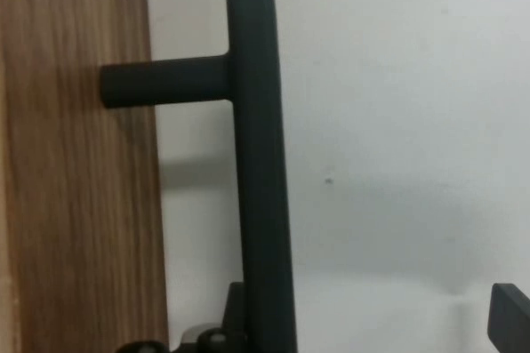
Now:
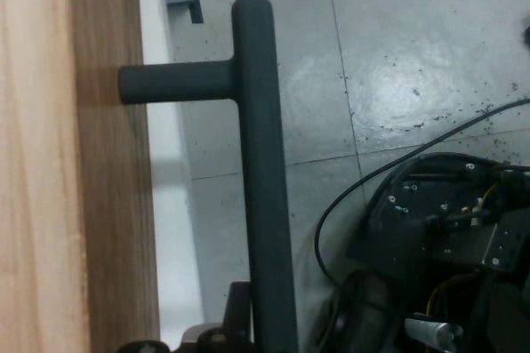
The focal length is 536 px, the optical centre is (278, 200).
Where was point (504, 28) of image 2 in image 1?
out of view
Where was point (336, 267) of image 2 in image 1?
out of view
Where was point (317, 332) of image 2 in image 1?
out of view
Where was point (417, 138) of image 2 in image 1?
out of view
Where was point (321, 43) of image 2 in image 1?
out of view
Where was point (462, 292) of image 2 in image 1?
out of view
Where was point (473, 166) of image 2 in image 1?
out of view
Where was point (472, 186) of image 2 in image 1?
out of view
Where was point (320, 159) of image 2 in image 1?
out of view
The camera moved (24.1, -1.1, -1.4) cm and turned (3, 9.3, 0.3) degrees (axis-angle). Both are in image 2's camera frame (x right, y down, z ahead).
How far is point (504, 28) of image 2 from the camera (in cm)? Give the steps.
Same point in image 1: out of view, so can't triangulate
Depth ≈ 87.1 cm
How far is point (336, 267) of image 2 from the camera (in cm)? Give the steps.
Same point in image 1: out of view, so can't triangulate
Depth ≈ 82.6 cm
